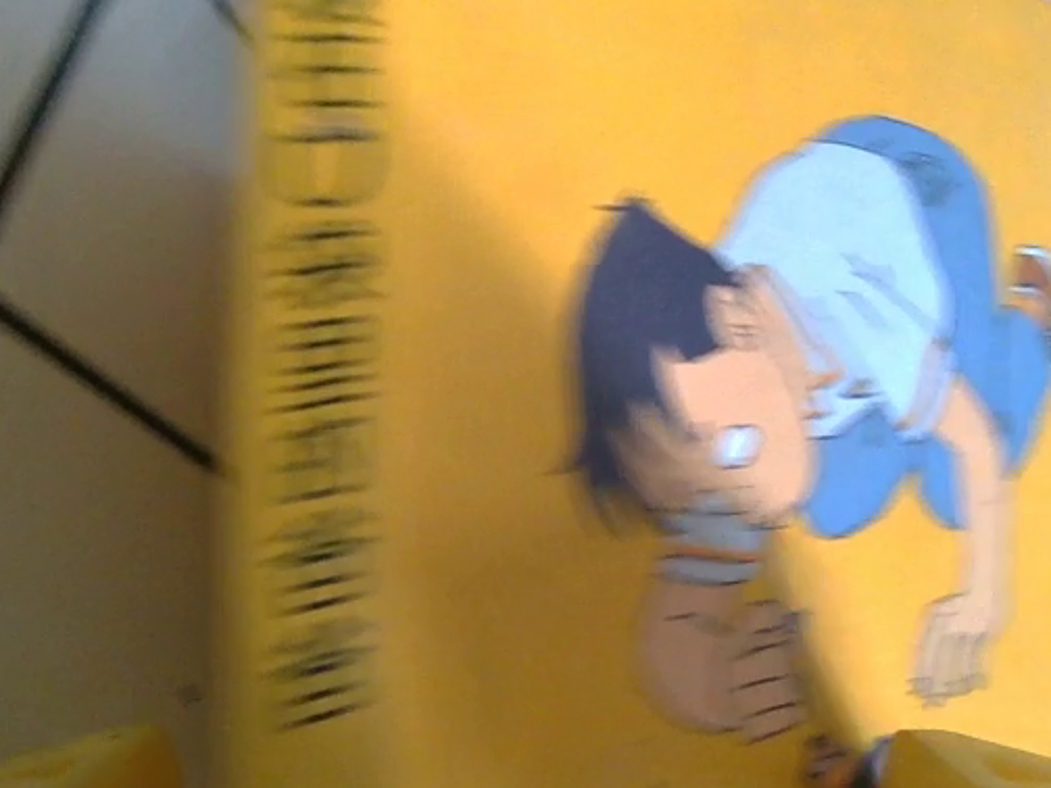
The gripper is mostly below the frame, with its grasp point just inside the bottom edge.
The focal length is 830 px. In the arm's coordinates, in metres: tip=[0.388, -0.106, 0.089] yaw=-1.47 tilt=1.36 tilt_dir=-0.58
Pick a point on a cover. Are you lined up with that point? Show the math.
Cover: pixel (772, 426)
Going straight down, the gripper lands at: (529, 770)
Offset right in the image ≈ -0.004 m
Offset up in the image ≈ 0.037 m
Image right, in the arm's axes = (cos(yaw), sin(yaw)) = (cos(-1.47), sin(-1.47)) = (0.101, -0.995)
Image up, in the arm's axes = (-sin(yaw), cos(yaw)) = (0.995, 0.101)
Move = offset right × image right + offset up × image up = -0.004 × (0.101, -0.995) + 0.037 × (0.995, 0.101) = (0.036, 0.008) m
Goal = tip + move = (0.388, -0.106) + (0.036, 0.008) = (0.424, -0.098) m
Distance to move = √(0.036² + 0.008²) = 0.037 m
Lined up (within 0.02 m)? 0.037 ≥ 0.02, so no
